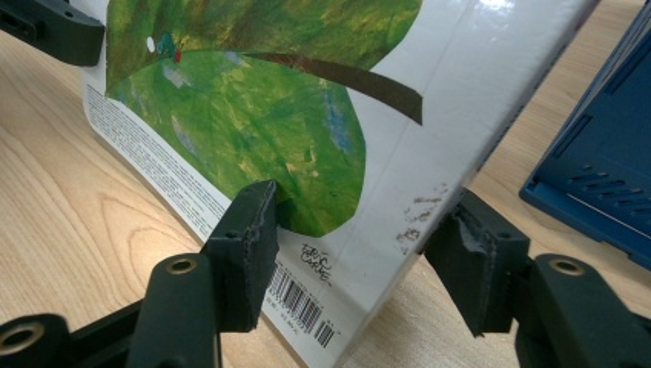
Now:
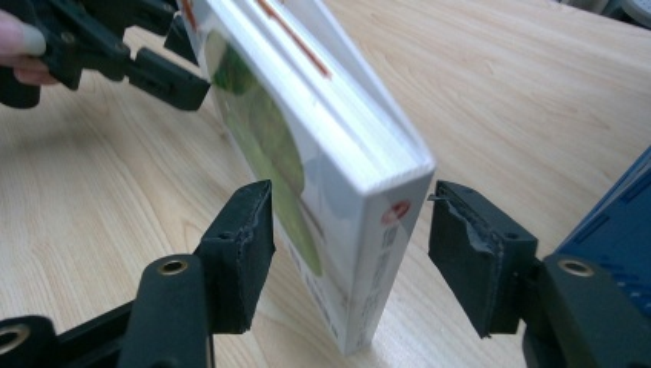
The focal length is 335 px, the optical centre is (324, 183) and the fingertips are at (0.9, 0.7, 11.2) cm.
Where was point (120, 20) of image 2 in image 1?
out of view
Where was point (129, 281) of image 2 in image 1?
[29, 276]
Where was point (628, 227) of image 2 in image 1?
[613, 124]
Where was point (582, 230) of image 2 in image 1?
[561, 141]
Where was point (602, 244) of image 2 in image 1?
[584, 152]
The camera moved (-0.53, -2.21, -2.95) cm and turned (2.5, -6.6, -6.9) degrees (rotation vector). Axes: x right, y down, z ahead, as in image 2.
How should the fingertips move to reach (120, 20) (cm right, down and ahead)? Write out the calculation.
Match in image 1: out of view, so can't triangulate
Depth ≈ 21.2 cm
Right of the camera ≈ -13.1 cm
Down from the camera ≈ -10.5 cm
Offset = (right, down, depth) − fingertips = (-13.1, -10.5, 21.2) − (0.9, 0.7, 11.2) = (-14.0, -11.2, 10.0) cm
Between the fingers? no
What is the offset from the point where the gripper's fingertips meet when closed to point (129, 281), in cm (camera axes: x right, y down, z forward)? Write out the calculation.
Match in image 1: (29, 276)
Lens distortion: small
Corrected for the turn = (29, 276) rotated by (-2.5, 6.6, 6.9) degrees = (80, 252)
Shift in x = 80 − 129 = -49 px
Pixels from centre = 80 − 324 = -244 px
Depth = (focal length × move right − pixels from centre × move ahead) / shift = (335 × (-0.53) − (-244) × (-2.95)) / (-49) = (-177.55 − 719.8) / (-49) = -897.35 / (-49) = 18.3 cm
Right of the camera ≈ -10.8 cm
Down from the camera ≈ 5.4 cm
Offset = (right, down, depth) − fingertips = (-10.8, 5.4, 18.3) − (0.9, 0.7, 11.2) = (-11.7, 4.7, 7.1) cm
Between the fingers? no
